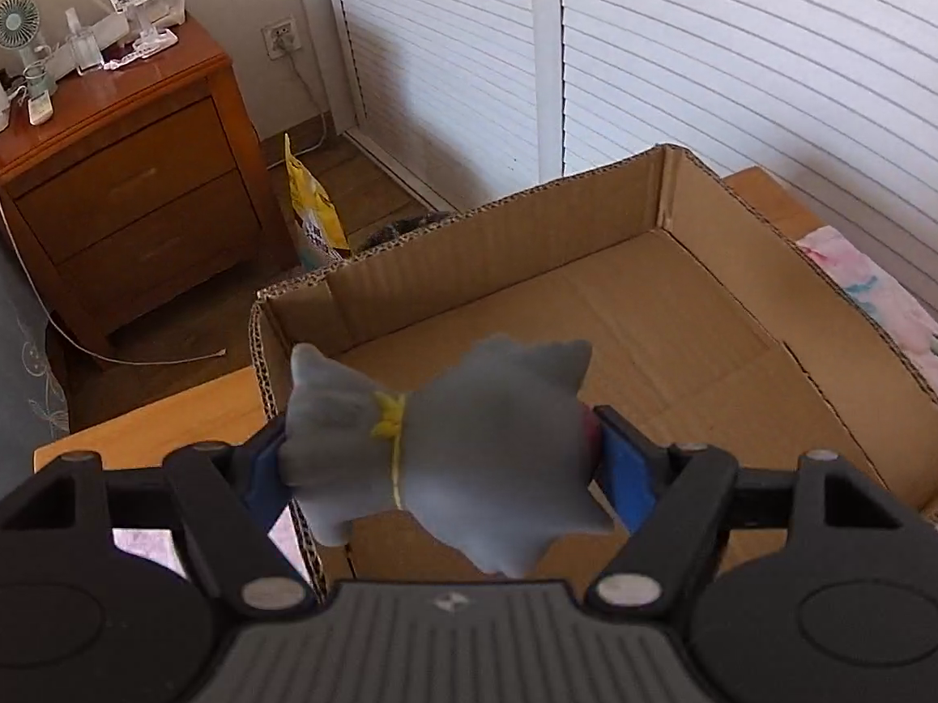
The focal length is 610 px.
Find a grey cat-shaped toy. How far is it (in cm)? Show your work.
Location: (487, 454)
Edges: (279, 465), (597, 453)
Span in the image = sqrt((597 - 279)**2 + (465 - 453)**2) = 318 px
Actual span ~ 6.6 cm
Depth = focal length * actual span / span in the image = 610 * 6.6 / 318 = 12.7 cm
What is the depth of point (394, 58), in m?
1.151
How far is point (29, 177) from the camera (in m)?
0.756
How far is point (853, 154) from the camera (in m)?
0.418
